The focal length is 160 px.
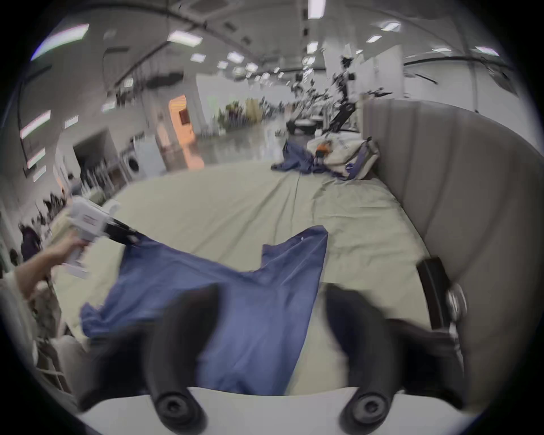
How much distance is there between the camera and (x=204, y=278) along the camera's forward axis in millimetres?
324

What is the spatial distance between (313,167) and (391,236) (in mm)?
463

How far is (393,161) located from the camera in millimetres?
435

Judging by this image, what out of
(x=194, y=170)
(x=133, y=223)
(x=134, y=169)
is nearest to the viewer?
(x=133, y=223)

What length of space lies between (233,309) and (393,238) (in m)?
0.409

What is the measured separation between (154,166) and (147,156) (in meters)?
0.272

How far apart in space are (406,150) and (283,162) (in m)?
0.559

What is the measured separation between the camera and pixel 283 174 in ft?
2.300

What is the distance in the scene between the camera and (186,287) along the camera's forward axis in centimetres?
30.7

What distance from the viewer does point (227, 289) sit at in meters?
0.299

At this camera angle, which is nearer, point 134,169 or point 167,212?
point 167,212

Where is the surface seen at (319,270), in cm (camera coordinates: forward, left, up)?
(30.7, -9.6, -10.7)

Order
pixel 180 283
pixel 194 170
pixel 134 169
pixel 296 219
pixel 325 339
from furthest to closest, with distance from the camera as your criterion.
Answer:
pixel 134 169, pixel 194 170, pixel 296 219, pixel 180 283, pixel 325 339

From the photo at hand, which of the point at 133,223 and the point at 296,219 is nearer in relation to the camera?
the point at 296,219

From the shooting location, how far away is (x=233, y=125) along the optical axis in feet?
20.243

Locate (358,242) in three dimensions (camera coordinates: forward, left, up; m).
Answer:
(0.348, -0.207, -0.060)

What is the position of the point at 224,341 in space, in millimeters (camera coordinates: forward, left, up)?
(216, 81, -211)

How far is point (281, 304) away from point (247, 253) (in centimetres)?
15.0

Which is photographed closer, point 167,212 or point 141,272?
point 141,272

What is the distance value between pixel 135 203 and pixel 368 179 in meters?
1.213

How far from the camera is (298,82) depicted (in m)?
2.806

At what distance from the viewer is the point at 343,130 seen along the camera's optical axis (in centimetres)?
202.5

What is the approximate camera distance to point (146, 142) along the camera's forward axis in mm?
2205
